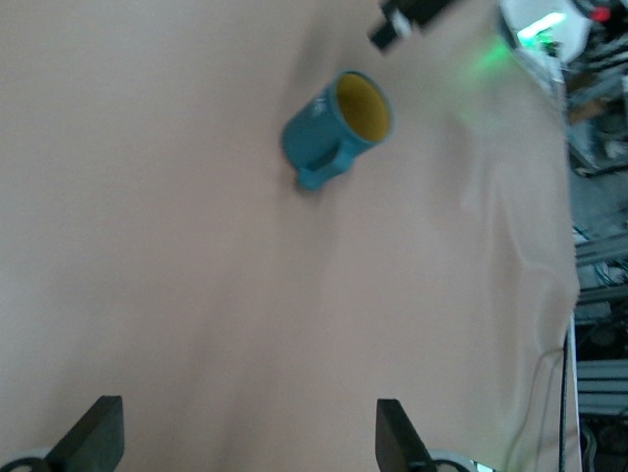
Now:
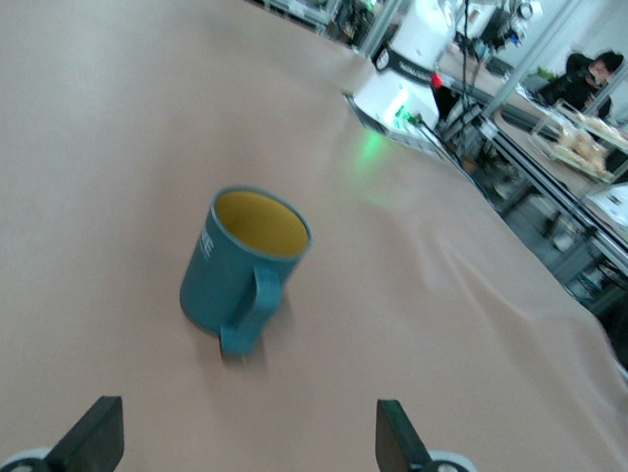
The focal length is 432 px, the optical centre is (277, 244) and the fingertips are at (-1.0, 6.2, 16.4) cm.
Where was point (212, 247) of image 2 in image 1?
[319, 110]
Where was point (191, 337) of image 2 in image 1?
[279, 163]
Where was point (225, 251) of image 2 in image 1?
[327, 118]
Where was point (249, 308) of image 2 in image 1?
[326, 163]
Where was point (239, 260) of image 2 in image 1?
[333, 128]
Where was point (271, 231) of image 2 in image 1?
[365, 117]
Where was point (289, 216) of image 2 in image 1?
[383, 111]
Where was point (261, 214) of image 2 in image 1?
[365, 101]
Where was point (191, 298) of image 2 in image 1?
[289, 137]
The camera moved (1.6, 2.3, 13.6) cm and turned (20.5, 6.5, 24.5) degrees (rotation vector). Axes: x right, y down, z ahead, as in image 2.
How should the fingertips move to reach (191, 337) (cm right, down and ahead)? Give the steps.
In image 1: (279, 163)
Lens distortion: small
Corrected for the turn = (279, 163) rotated by (-20.5, -6.5, -24.5) degrees = (230, 332)
Shift in x = 230 - 191 = 39 px
Pixels from centre = 230 - 277 = -47 px
Depth = (focal length × move right - pixels from centre × move ahead) / shift = (432 × 1.6 - (-47) × 13.6) / 39 = (691.2 - (-639.2)) / 39 = 1330.4 / 39 = 34.1 cm
Right of the camera = (x - centre x) × depth / focal length = (191 - 277) × 34.1 / 432 = -6.8 cm
Down from the camera = (y - centre y) × depth / focal length = (337 - 244) × 34.1 / 432 = 7.3 cm
From the fingertips = (right, down, depth) - fingertips = (-6.8, 7.3, 34.1) - (-1.0, 6.2, 16.4) = (-5.8, 1.1, 17.7) cm
If I closed now, would that point be between the fingertips? no
